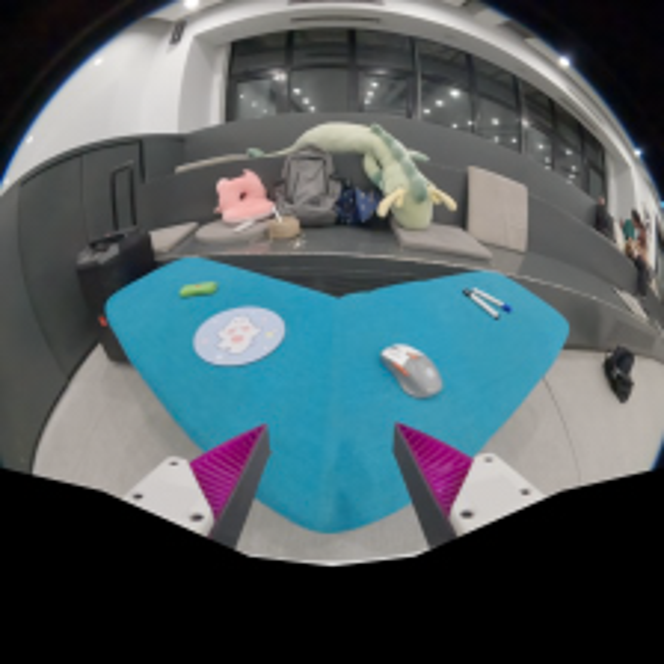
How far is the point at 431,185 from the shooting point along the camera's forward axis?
100.8 centimetres

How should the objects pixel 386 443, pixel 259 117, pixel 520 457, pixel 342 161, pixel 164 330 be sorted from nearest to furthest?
pixel 386 443 < pixel 164 330 < pixel 520 457 < pixel 342 161 < pixel 259 117

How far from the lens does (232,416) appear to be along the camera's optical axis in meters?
0.363

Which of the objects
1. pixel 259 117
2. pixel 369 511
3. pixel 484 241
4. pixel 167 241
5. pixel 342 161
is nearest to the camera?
pixel 369 511

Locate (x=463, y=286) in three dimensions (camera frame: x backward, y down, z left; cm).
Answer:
(-76.6, -14.7, -43.1)

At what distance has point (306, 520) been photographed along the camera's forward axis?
25.9 cm

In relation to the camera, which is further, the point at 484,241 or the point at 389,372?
the point at 484,241

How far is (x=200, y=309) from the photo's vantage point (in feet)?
1.989

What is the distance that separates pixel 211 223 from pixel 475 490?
1.573 meters

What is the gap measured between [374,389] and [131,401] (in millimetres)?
1014

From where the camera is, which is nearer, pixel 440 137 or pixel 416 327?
pixel 416 327

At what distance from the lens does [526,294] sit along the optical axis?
2.472 ft

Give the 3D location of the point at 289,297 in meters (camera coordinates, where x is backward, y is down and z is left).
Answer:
(-0.663, -0.086, 0.112)

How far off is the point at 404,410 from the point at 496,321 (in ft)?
1.373

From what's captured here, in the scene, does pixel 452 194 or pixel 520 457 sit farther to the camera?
pixel 452 194

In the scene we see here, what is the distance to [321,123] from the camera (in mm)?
1426

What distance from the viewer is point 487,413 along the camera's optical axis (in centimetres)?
37.1

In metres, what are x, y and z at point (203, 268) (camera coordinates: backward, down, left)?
(-0.837, -0.227, 0.467)

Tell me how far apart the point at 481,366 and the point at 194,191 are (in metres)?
1.706

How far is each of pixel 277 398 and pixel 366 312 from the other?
12.15 inches

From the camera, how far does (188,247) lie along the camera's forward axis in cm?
106.1

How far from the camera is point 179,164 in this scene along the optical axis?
4.890 feet

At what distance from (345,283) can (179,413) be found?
0.784 meters
